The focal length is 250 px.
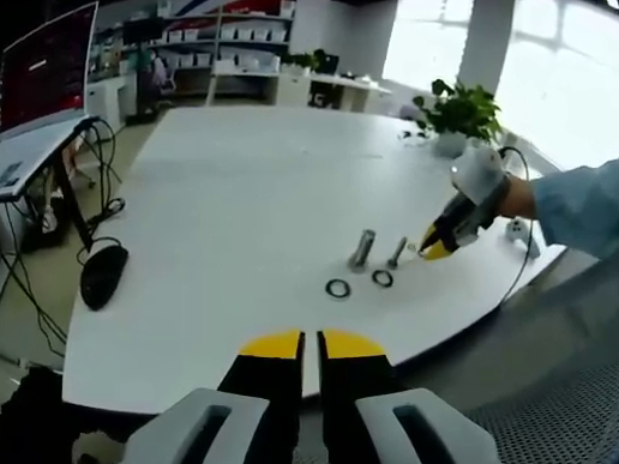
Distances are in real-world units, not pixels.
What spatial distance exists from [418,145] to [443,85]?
0.297 metres

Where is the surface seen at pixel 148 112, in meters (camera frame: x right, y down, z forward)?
(-2.626, -1.912, 3.184)

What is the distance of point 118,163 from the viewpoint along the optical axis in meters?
2.073

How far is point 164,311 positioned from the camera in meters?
0.279

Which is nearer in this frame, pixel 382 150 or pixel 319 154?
pixel 319 154

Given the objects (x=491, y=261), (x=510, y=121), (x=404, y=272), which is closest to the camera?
(x=404, y=272)

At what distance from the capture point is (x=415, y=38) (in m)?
2.814

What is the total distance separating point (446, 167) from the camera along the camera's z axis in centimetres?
85.4

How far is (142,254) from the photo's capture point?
0.337m

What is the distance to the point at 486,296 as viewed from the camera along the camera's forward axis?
370mm

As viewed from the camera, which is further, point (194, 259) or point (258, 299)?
point (194, 259)

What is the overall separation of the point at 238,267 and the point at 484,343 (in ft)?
1.320

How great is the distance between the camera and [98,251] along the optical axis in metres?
0.319

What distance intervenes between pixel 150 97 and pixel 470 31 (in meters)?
4.637

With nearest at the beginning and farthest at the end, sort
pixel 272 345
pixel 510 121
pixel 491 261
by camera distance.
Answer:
pixel 272 345
pixel 491 261
pixel 510 121

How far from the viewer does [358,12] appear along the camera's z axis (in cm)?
388.9

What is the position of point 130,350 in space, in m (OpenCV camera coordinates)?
(-0.213, 0.146, 0.224)

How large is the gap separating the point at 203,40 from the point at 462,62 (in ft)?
15.055

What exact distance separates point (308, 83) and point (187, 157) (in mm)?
2583

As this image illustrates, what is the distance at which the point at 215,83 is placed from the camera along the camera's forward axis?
2.639m

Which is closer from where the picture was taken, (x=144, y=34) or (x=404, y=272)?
(x=404, y=272)

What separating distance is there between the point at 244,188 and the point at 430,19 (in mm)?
4006

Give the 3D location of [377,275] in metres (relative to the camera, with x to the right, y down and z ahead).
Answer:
(0.105, 0.068, 0.384)
